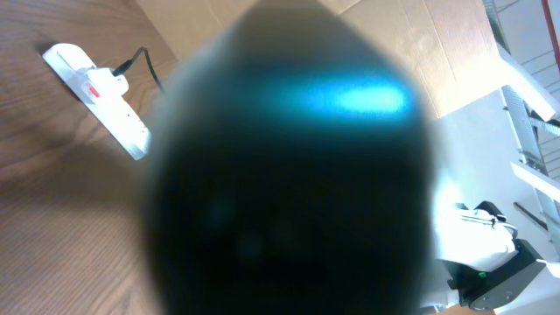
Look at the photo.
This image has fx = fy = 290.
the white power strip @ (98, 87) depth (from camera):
42.2 centimeters
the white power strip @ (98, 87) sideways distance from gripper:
left by 27.6 centimeters
